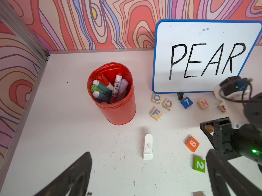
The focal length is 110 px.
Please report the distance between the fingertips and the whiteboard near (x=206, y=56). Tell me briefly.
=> The gap between the jaw tips and the whiteboard near (x=206, y=56) is about 35.0 cm.
